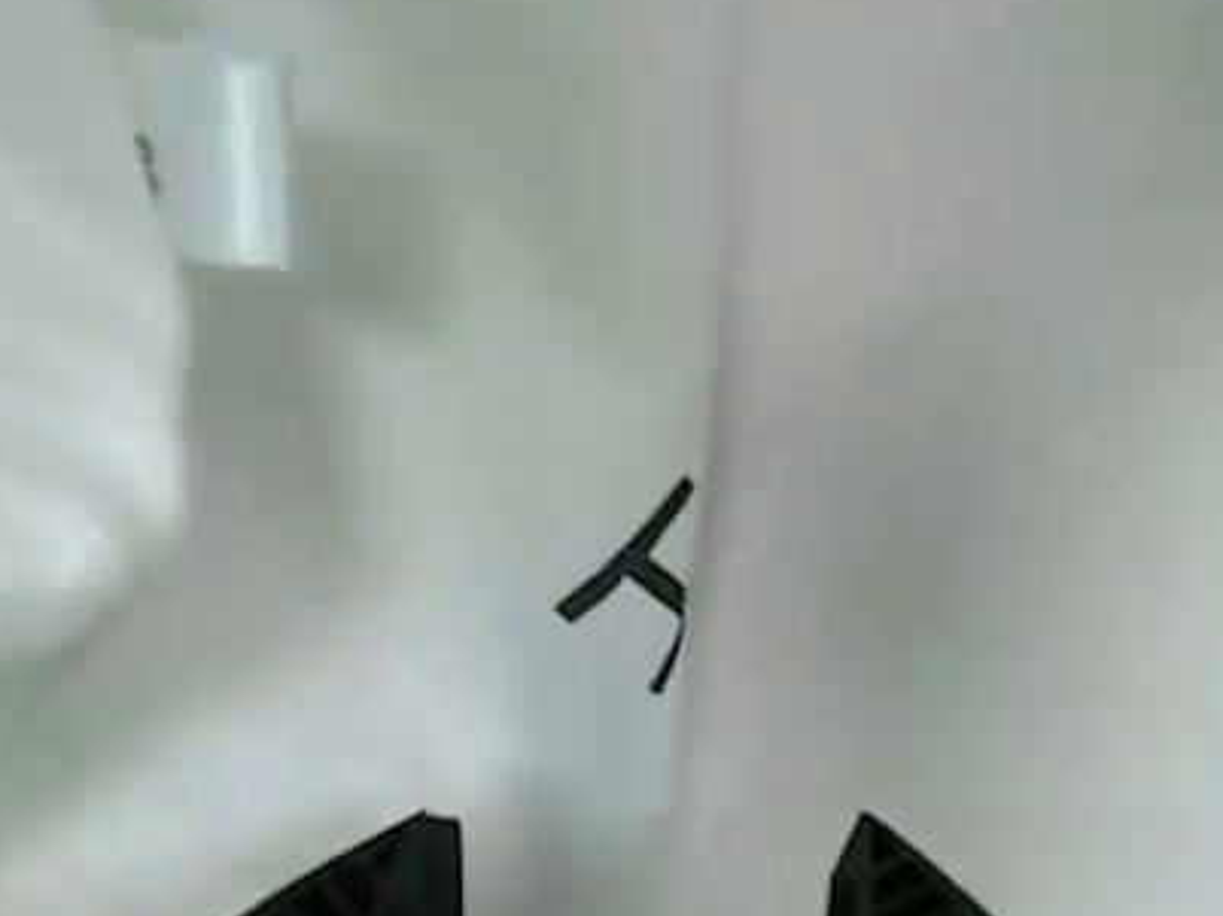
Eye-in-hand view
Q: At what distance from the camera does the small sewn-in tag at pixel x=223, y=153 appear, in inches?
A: 4.9
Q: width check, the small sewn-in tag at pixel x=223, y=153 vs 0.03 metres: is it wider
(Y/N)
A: N
